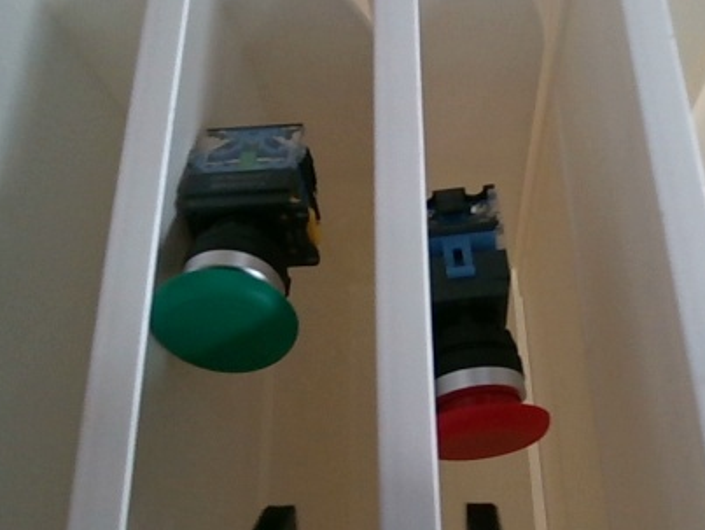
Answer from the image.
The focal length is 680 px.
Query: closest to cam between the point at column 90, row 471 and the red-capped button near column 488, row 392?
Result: point at column 90, row 471
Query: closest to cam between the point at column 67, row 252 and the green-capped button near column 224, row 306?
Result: green-capped button near column 224, row 306
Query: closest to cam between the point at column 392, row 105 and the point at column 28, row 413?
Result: point at column 392, row 105
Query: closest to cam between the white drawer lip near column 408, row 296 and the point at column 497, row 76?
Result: white drawer lip near column 408, row 296
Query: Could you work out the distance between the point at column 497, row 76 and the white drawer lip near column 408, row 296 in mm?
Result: 143
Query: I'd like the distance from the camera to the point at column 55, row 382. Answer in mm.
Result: 247
